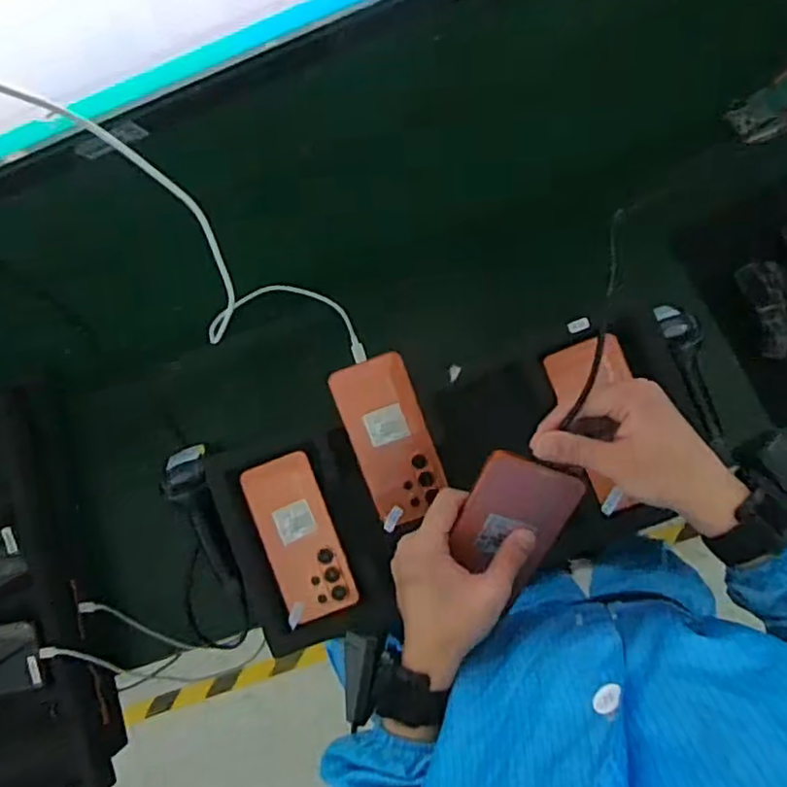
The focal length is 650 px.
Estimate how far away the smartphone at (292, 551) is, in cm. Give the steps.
Opposite edges: (271, 460), (328, 616)
Actual span across the view ≈ 17.8 cm
Apparent span = √((328 − 271)² + (616 − 460)²) = 166 px
Depth = focal length × actual span / apparent span = 650 × 17.8 / 166 = 69.7 cm
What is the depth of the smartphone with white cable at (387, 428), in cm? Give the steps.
Opposite edges: (360, 362), (419, 520)
Actual span across the view ≈ 17.5 cm
Apparent span = √((419 − 360)² + (520 − 362)²) = 169 px
Depth = focal length × actual span / apparent span = 650 × 17.5 / 169 = 67.3 cm
